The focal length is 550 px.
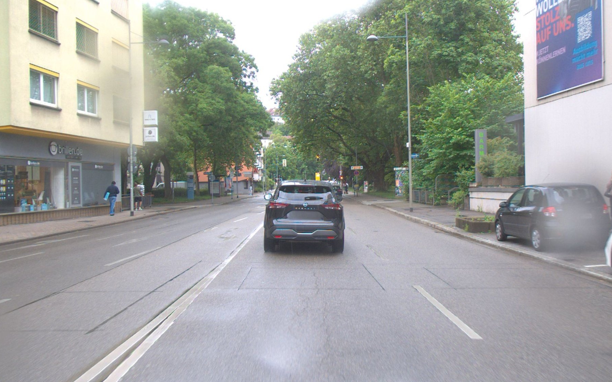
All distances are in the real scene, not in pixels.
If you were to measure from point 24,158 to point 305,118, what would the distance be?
130 ft

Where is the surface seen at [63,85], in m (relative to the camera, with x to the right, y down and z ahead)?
(-11.05, -4.60, 25.30)

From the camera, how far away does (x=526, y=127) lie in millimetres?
21460

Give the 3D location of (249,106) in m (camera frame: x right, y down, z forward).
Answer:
(-4.99, -7.17, 49.22)

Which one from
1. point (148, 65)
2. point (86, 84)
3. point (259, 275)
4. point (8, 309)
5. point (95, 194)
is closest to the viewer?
point (8, 309)

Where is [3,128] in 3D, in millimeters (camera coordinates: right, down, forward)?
(-11922, -2344, 21968)

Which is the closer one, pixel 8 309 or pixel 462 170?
pixel 8 309

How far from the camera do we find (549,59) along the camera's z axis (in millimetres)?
19579

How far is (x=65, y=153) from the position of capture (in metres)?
27.1

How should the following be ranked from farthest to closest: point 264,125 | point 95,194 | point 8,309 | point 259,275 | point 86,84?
point 264,125 → point 95,194 → point 86,84 → point 259,275 → point 8,309

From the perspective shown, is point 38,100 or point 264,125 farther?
point 264,125

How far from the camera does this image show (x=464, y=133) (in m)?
31.9

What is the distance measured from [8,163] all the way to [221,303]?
19.6m

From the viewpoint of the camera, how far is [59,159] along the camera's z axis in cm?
2648

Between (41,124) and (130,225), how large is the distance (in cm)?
558

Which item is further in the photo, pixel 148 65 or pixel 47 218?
pixel 148 65

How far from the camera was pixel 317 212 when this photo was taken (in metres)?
11.5

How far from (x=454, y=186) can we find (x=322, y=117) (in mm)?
31562

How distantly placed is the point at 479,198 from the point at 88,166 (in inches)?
790

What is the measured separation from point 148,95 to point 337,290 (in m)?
34.6

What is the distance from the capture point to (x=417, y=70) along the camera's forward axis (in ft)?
135

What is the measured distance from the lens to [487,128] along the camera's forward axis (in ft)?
103

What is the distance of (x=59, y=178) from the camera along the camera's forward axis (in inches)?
1065
